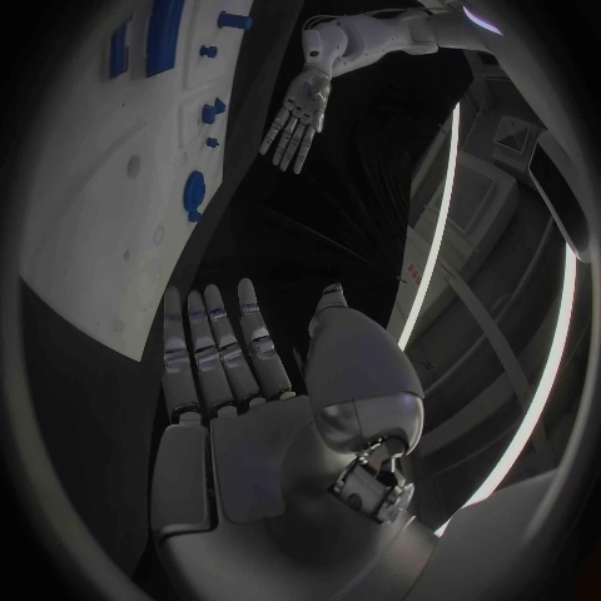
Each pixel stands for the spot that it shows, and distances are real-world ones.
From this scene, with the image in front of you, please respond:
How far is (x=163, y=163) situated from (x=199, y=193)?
0.414 feet

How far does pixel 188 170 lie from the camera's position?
221 mm

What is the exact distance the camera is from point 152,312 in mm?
244

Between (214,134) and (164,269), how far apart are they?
0.235 m

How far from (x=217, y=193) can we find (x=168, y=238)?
0.779ft

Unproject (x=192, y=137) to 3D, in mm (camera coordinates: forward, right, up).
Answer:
(187, -164, 205)

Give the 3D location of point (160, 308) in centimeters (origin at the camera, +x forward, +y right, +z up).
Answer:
(28.2, -27.9, -1.5)

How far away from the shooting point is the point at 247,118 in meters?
0.368

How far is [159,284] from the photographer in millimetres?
249

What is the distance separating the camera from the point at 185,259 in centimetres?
35.1

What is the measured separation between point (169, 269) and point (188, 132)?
206mm

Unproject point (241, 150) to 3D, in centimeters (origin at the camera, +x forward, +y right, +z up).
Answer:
(45.2, -18.0, 38.9)

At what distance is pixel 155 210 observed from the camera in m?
0.171

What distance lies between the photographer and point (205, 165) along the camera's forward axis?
10.96 inches

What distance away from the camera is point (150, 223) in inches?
6.64

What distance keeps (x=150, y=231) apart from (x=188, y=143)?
0.404 ft

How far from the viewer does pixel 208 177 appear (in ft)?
1.028
